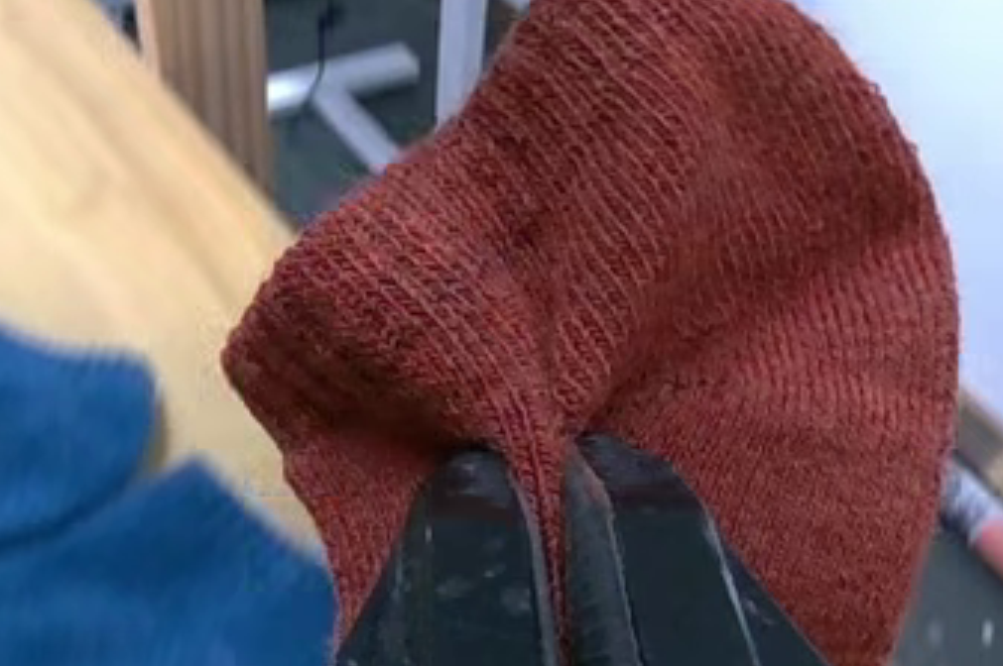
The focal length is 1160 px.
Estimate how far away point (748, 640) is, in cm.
6.9
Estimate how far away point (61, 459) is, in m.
0.290
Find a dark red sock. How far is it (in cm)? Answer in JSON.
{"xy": [668, 236], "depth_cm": 10.7}
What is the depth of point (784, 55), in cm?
10.6
